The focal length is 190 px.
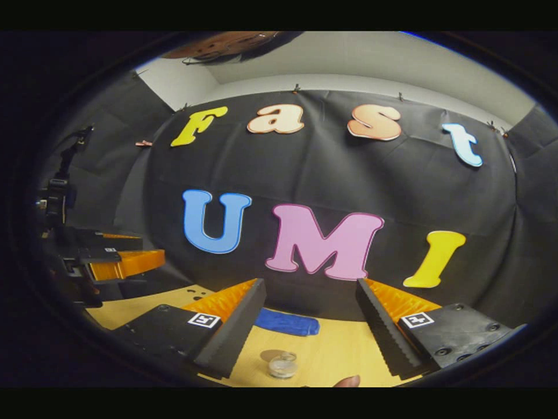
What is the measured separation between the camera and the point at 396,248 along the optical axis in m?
0.588

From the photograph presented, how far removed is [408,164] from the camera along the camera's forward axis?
0.591m

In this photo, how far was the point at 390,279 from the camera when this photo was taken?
0.583 metres

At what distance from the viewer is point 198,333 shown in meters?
0.061

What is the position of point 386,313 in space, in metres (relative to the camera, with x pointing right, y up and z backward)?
(0.057, -0.063, -0.077)

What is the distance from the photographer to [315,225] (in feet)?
2.233

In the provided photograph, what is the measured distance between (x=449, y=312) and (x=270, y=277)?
72.9cm

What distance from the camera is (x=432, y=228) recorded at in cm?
54.6

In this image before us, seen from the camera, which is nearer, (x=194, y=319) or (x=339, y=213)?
(x=194, y=319)

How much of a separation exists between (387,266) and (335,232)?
0.251 meters

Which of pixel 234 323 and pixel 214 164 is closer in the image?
pixel 234 323

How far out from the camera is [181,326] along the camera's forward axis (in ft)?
0.214

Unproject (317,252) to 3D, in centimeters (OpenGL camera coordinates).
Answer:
(13.8, -17.7, -67.1)

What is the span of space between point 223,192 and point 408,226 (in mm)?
759

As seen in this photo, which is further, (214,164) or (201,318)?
(214,164)

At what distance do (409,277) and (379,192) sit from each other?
39.6cm

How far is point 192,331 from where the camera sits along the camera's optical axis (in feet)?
0.204

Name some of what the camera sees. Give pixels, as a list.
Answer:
- folded blue cloth [287, 322]
- clear water bottle [283, 365]
